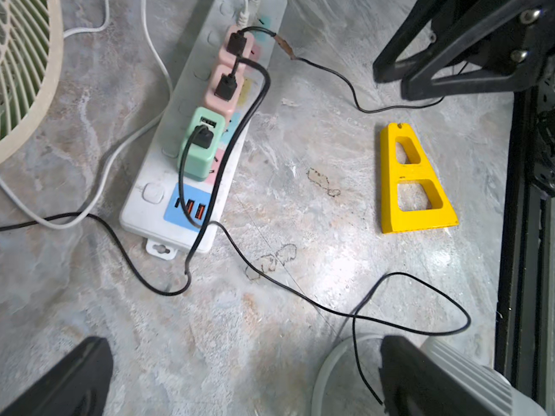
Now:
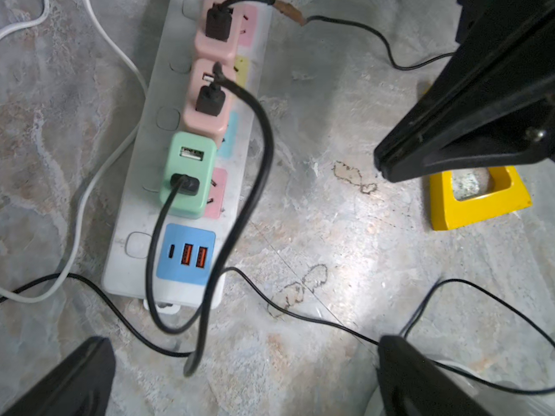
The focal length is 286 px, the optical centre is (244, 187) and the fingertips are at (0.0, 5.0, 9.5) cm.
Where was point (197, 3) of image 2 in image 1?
[220, 34]
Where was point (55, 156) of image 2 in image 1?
[93, 125]
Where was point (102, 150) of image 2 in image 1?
[130, 127]
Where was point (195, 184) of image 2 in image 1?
[210, 136]
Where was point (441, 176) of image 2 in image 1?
[389, 190]
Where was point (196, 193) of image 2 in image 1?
[208, 146]
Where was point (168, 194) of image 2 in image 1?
[187, 145]
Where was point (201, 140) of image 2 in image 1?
[216, 115]
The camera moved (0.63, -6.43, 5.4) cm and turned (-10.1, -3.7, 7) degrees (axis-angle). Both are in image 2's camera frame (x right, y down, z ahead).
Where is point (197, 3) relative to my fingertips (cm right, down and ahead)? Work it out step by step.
Same point in image 1: (220, 34)
Lens distortion: small, but non-square pixels can throw off triangulation
Depth ≈ 21.6 cm
Right of the camera ≈ -3.6 cm
Down from the camera ≈ -13.1 cm
From the fingertips = (right, down, depth) − fingertips = (-3.6, -13.1, 21.6) − (0.0, 5.0, 9.5) = (-3.6, -18.1, 12.1) cm
Between the fingers? no
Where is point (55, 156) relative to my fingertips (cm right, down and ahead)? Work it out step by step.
Same point in image 1: (93, 125)
Lens distortion: small
With the camera's turn undone = (93, 125) rotated by (10.1, 3.7, -7) degrees = (100, 91)
Parallax in y = 91 − 156 = -65 px
Pixels from centre = 91 − 187 = -96 px
Depth = (focal length × move down − pixels from centre × move ahead) ÷ parallax = (286 × (-6.43) − (-96) × 5.4) ÷ (-65) = (-1838.98 − (-518.4)) ÷ (-65) = -1320.58 ÷ (-65) = 20.3 cm
Right of the camera = (x − centre x) × depth ÷ focal length = (55 − 244) × 20.3 ÷ 286 = -13.4 cm
Down from the camera = (y − centre y) × depth ÷ focal length = (156 − 187) × 20.3 ÷ 286 = -2.2 cm
From the fingertips = (right, down, depth) − fingertips = (-13.4, -2.2, 20.3) − (0.0, 5.0, 9.5) = (-13.4, -7.2, 10.8) cm
Between the fingers? no
